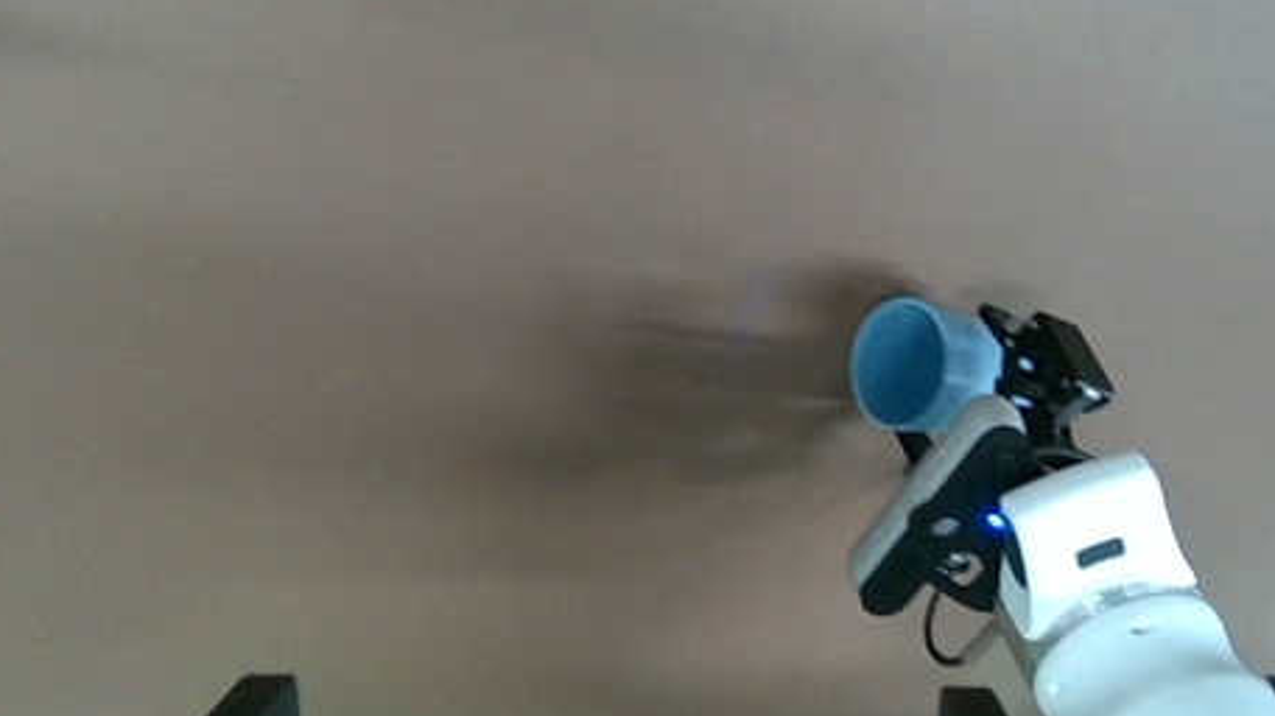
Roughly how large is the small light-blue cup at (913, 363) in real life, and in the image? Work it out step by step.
Physical size ≈ 8.3 cm
Edge pixels: (851, 363), (999, 363)
Size in the image = 999 − 851 = 148 px
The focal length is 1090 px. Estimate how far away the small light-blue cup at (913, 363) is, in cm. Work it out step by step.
Distance = focal length × physical size / size in the image = 1090 × 8.3 / 148 = 61.1 cm
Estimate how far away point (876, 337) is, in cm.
62.8
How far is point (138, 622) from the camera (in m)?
0.592
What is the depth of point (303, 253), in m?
0.530
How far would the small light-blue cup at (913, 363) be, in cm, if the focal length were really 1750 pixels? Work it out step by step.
Distance = focal length × physical size / size in the image = 1750 × 8.3 / 148 = 98.1 cm
